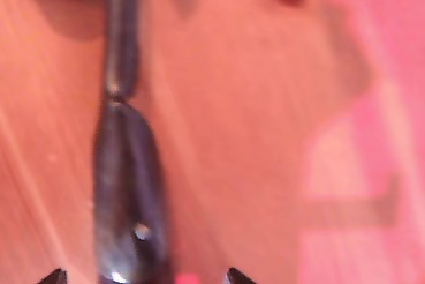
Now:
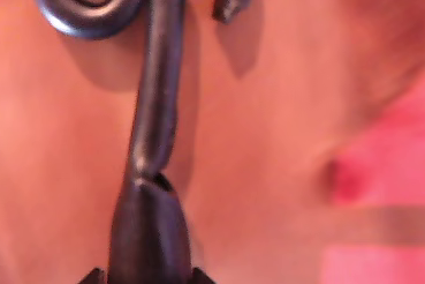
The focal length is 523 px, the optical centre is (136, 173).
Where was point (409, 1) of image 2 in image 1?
out of view
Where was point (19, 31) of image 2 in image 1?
out of view
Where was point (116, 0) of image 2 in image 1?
moved
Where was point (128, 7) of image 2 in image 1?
moved
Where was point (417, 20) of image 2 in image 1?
out of view
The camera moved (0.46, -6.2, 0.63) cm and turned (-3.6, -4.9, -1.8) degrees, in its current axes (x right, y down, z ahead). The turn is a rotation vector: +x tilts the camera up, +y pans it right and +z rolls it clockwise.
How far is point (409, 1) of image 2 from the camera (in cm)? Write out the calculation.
In image 1: out of view, so can't triangulate
Depth by eye ≈ 12.4 cm
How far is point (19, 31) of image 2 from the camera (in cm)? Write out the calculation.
In image 1: out of view, so can't triangulate
Depth by eye ≈ 12.3 cm
